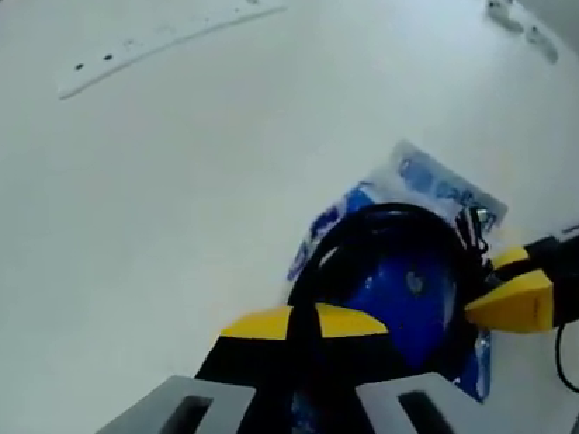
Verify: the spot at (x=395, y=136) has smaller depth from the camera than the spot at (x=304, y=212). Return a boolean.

False

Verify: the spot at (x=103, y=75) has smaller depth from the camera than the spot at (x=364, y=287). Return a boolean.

False

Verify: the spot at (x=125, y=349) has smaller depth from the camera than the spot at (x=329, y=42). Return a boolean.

True

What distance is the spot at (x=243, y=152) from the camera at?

Roughly 205 millimeters

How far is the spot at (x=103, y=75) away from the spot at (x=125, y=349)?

Roughly 238 millimeters

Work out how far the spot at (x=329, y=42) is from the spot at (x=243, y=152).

Roughly 182 millimeters

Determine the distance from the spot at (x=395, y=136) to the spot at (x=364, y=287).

Roughly 146 millimeters

